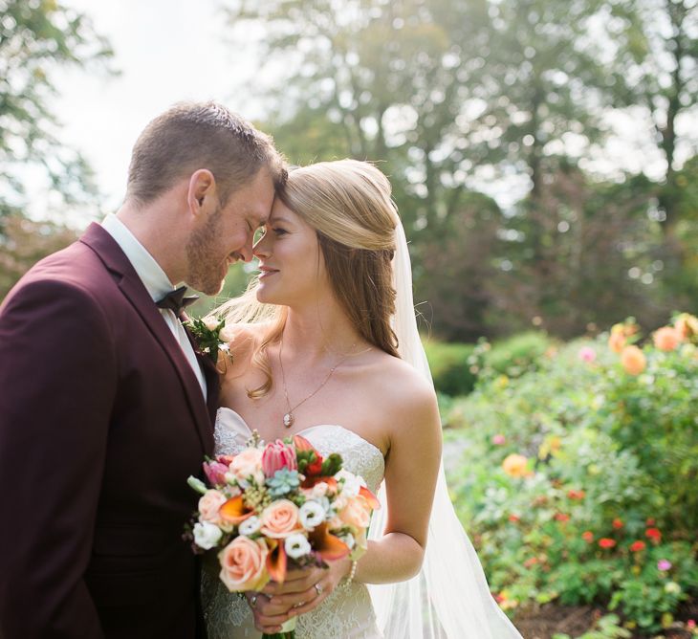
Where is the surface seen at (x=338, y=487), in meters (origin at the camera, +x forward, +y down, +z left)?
(1.97, 0.49, 0.03)

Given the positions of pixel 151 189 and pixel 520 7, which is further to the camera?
pixel 520 7

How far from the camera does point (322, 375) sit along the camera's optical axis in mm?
3031

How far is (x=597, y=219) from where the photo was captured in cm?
1862

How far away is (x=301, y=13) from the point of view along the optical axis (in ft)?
67.5

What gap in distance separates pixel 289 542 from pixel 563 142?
24879 millimetres

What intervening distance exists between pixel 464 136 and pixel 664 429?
2052cm

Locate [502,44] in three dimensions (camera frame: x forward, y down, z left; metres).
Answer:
(23.34, -9.46, -5.28)

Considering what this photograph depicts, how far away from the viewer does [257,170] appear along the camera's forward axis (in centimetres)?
261

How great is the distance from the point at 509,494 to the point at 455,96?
19.9 m

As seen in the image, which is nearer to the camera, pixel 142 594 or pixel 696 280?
pixel 142 594

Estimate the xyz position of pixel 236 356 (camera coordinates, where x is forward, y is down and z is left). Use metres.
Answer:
(3.29, 0.18, 0.55)

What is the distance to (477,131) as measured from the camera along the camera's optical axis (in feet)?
79.8

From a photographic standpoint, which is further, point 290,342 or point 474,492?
point 474,492

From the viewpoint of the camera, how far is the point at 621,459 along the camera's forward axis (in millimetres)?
5098

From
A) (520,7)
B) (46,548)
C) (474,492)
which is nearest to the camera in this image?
(46,548)

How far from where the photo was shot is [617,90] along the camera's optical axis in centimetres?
2341

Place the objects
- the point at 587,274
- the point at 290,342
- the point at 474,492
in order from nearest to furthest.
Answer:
the point at 290,342 < the point at 474,492 < the point at 587,274

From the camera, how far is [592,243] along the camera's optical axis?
18.1 metres

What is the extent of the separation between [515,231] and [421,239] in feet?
11.9

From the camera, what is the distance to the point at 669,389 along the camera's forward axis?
5.16 metres

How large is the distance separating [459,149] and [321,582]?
77.4 ft

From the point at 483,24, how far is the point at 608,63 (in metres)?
4.55
